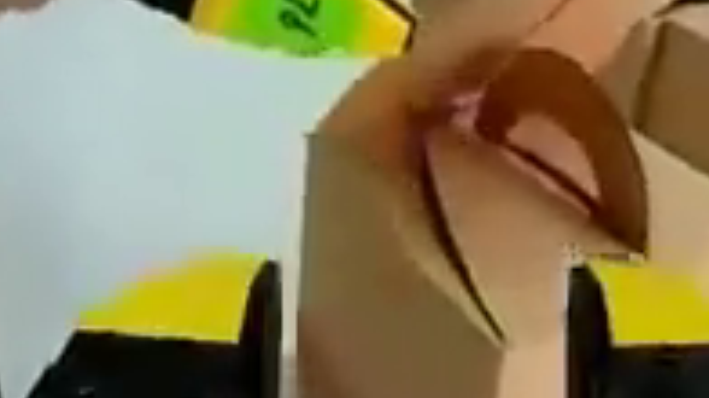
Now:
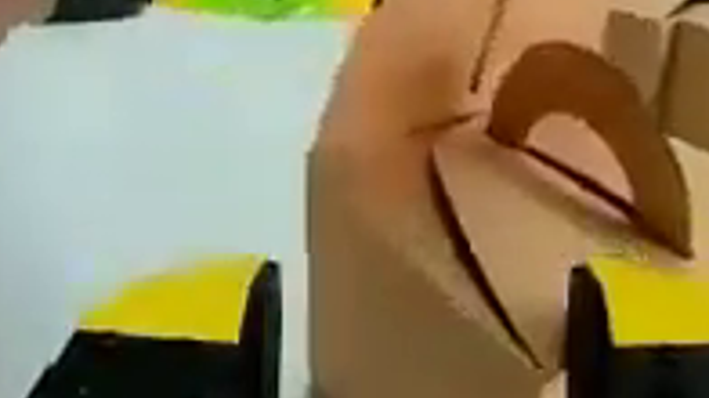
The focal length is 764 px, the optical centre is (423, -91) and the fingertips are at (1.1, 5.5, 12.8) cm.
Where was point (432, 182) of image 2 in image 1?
[421, 171]
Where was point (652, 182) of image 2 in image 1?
[619, 184]
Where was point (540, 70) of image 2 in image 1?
[527, 74]
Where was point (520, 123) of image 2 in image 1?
[505, 121]
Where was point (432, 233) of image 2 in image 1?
[417, 218]
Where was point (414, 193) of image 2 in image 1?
[404, 180]
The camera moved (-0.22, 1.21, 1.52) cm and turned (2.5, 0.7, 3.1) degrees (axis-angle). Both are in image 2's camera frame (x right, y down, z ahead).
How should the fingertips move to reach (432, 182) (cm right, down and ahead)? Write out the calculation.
Match in image 1: (421, 171)
Lens distortion: small
Corrected for the turn = (421, 171) rotated by (-2.5, -0.7, -3.1) degrees = (427, 209)
Disparity in y = 209 − 182 = 27 px
Pixels from centre = 209 − (-91) = 300 px
Depth = (focal length × move down − pixels from centre × move ahead) / disparity = (764 × 1.21 − 300 × 1.52) / 27 = (924.44 − 456) / 27 = 468.44 / 27 = 17.3 cm
Right of the camera ≈ 0.2 cm
Down from the camera ≈ 6.5 cm
Offset = (right, down, depth) − fingertips = (0.2, 6.5, 17.3) − (1.1, 5.5, 12.8) = (-0.9, 1.0, 4.5) cm
If I closed now, would that point be between the fingertips? no
